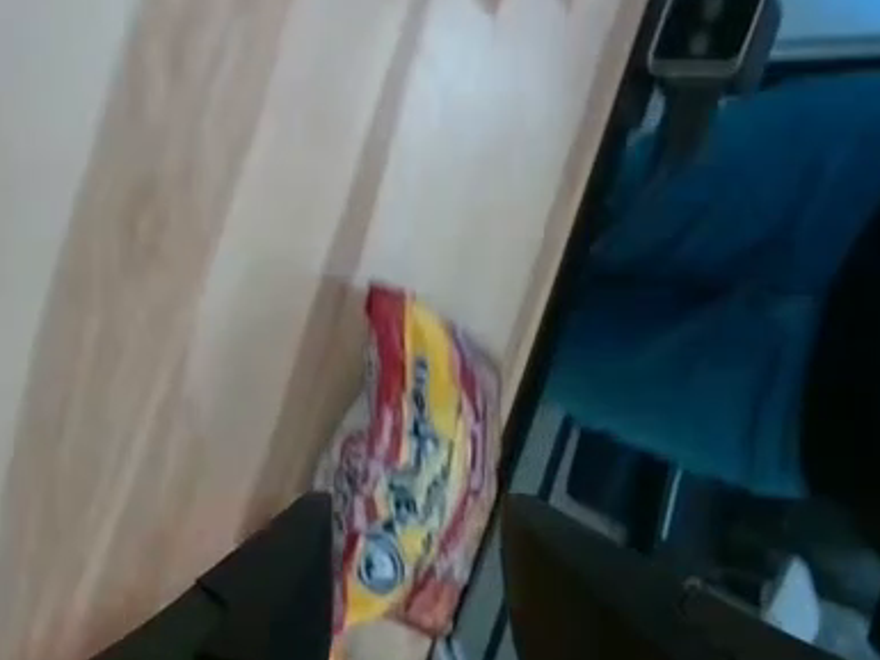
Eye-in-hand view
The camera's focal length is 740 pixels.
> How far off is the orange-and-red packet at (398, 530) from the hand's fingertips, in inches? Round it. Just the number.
6
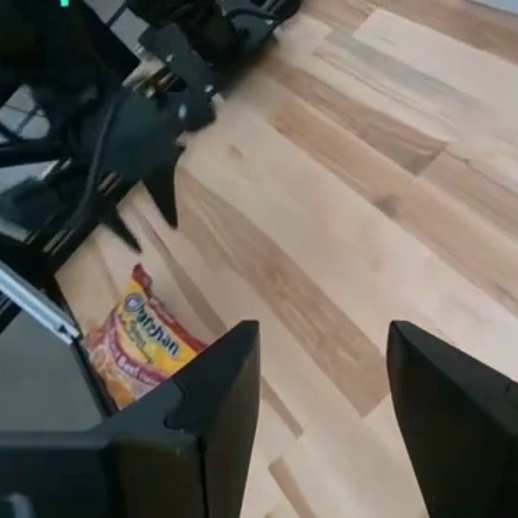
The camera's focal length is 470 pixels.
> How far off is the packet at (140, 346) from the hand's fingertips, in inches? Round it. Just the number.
14
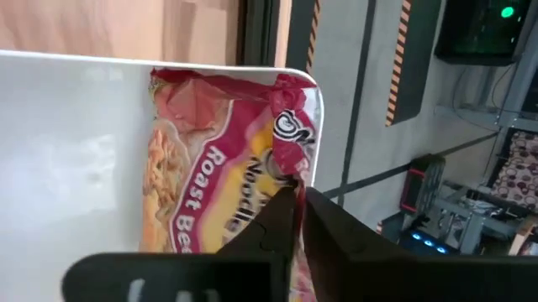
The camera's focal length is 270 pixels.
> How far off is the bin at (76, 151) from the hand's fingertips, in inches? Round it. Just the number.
5
